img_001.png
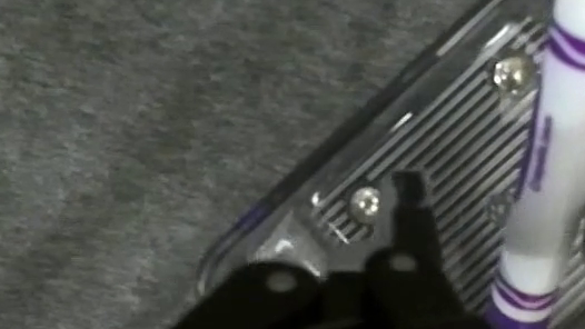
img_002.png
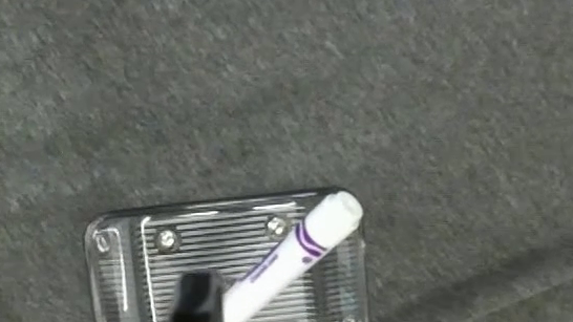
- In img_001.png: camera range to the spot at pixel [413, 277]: 12 cm
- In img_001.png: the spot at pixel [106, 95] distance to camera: 22 cm
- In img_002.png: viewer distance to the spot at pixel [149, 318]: 35 cm
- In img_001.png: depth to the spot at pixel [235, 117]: 22 cm
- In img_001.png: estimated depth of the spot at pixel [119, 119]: 22 cm
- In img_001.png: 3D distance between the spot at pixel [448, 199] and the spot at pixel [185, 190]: 7 cm
